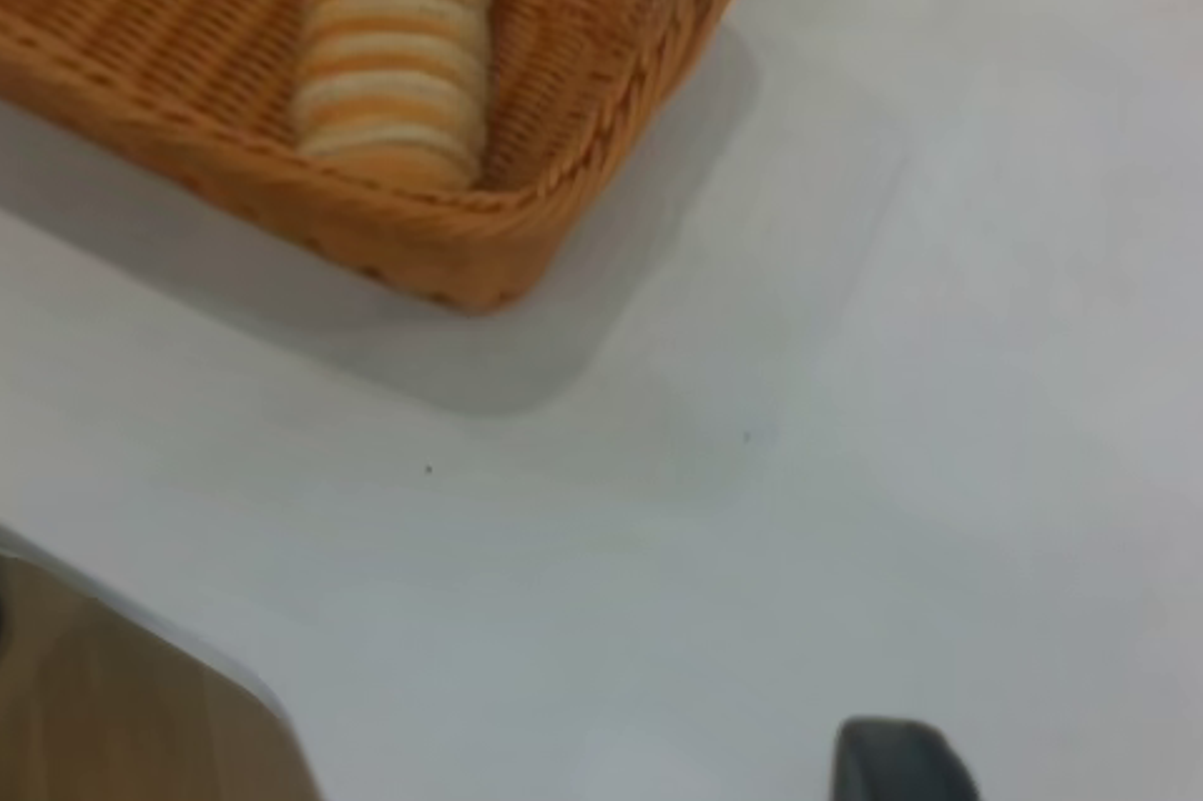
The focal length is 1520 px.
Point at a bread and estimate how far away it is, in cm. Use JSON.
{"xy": [390, 91], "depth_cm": 47.8}
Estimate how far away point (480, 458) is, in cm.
47.8
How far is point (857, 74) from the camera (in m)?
0.568
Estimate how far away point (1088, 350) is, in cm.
51.1
